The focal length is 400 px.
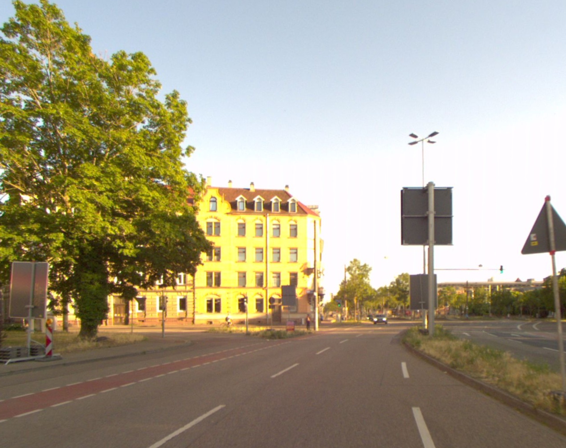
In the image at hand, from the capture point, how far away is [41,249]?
21.7 m

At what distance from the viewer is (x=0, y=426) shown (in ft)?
20.8

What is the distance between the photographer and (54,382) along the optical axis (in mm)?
10822

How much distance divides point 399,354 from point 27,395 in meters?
11.6

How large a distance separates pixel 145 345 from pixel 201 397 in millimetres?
14991

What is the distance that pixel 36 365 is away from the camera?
45.6 feet

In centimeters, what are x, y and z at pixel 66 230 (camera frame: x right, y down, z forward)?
(-982, 44, 1973)

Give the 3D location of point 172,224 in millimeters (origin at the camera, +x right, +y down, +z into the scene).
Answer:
(-5460, 139, 21269)

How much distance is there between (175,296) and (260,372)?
45.4 meters

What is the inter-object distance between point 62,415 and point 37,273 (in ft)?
30.9

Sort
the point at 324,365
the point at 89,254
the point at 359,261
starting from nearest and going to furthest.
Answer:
the point at 324,365
the point at 89,254
the point at 359,261

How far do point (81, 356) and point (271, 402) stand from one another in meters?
12.5

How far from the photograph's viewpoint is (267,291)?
5528 centimetres

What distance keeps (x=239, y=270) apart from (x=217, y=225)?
6621 mm

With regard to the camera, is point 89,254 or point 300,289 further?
point 300,289

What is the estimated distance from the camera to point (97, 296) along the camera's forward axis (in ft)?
68.7

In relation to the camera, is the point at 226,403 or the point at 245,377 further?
the point at 245,377

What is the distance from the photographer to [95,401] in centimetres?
806

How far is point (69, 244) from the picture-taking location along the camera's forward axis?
62.0ft

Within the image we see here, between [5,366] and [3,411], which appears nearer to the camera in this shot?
[3,411]

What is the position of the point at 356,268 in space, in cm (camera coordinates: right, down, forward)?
(1252, 741, 6704)

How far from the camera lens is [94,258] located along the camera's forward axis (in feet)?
71.6

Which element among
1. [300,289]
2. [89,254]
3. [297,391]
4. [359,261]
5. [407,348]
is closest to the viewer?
[297,391]
